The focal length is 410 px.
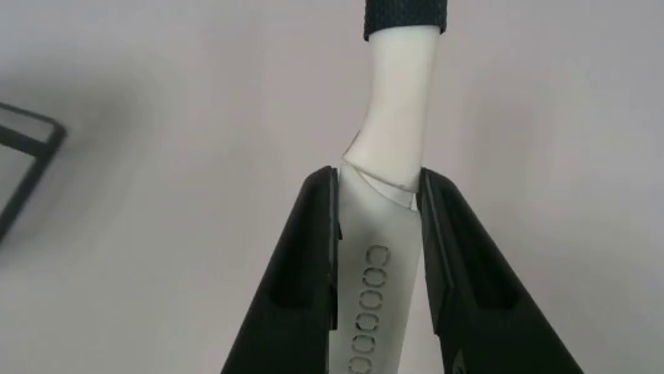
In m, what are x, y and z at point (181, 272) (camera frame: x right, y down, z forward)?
(-0.106, 0.061, 0.294)

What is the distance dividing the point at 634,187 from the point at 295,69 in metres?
0.282

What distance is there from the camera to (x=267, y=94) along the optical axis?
13.90 inches

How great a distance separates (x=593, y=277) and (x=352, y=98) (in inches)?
8.72

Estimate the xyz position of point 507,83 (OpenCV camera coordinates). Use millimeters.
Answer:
(146, -86, 338)

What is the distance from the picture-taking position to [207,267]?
0.964ft

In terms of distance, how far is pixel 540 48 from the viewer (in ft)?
1.147

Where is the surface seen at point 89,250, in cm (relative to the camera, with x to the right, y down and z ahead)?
(-17.8, 4.7, 30.7)

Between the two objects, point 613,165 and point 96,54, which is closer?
point 613,165

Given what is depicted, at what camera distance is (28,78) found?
0.382 meters

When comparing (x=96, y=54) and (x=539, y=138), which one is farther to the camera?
(x=96, y=54)

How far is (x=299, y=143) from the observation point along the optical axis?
1.082ft

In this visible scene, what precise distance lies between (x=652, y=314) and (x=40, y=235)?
43.3 cm

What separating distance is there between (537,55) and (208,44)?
11.46 inches

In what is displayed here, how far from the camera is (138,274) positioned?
11.67 inches

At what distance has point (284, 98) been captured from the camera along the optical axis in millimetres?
350

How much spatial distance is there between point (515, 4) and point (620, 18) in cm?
9.0

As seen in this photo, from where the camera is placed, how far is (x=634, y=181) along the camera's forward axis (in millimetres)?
295

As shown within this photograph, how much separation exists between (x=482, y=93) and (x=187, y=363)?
0.976 ft

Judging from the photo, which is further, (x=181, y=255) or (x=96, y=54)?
(x=96, y=54)

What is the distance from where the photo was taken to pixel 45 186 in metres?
0.333
